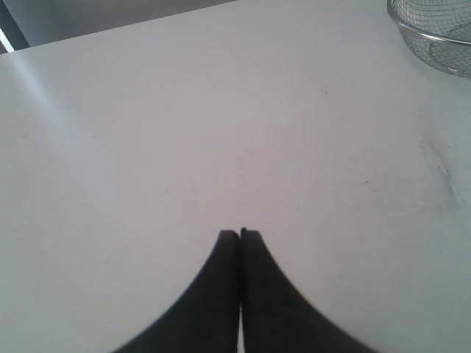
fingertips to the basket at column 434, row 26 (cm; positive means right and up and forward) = [23, 7, 36]
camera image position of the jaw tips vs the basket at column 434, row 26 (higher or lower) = lower
